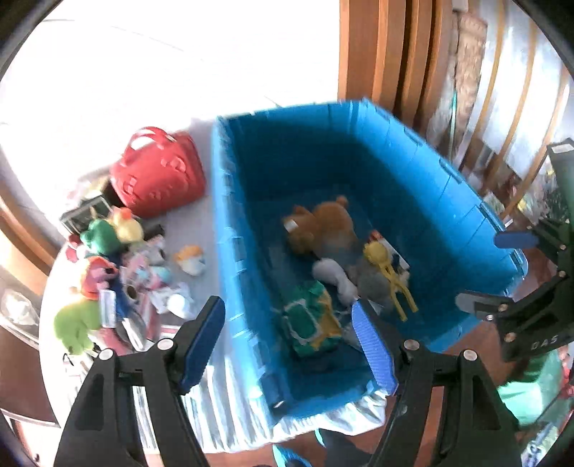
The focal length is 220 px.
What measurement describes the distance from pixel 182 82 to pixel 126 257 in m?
0.563

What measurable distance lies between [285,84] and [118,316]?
867mm

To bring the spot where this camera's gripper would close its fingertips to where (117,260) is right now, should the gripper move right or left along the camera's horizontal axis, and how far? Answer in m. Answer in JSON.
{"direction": "left", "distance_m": 0.463}

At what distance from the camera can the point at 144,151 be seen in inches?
20.60

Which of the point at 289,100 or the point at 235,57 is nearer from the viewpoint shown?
the point at 235,57

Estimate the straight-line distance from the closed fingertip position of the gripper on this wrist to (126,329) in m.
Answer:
0.477

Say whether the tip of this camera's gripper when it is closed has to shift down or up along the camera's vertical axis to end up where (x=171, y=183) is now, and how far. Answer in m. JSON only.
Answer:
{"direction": "up", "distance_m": 0.215}

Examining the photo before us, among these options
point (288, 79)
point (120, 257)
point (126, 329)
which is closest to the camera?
point (126, 329)

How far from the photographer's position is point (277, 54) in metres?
0.541

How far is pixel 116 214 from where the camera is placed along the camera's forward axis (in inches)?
19.76

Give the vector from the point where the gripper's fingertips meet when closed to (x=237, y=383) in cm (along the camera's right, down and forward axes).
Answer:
(-10.1, 26.5, 25.8)

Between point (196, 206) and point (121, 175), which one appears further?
point (196, 206)

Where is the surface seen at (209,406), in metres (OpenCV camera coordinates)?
(-0.164, 0.359, 0.357)

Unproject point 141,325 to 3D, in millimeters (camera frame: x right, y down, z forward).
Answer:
(-327, 193, 397)

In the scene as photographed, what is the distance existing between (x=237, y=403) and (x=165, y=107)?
0.864 metres

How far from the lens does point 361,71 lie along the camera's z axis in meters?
0.580

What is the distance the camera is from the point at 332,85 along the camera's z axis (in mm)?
691

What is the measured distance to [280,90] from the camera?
25.97 inches

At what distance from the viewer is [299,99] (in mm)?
712

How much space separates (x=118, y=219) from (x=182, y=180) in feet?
0.778

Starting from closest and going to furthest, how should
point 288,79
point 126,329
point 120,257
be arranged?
point 126,329 < point 120,257 < point 288,79

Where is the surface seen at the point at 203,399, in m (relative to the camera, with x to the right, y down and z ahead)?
(-0.178, 0.346, 0.367)

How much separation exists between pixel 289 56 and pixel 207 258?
27.94 inches

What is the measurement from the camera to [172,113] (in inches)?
23.06

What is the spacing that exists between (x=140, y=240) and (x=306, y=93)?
0.763m

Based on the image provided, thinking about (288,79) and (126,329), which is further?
(288,79)

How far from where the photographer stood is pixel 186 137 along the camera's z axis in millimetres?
585
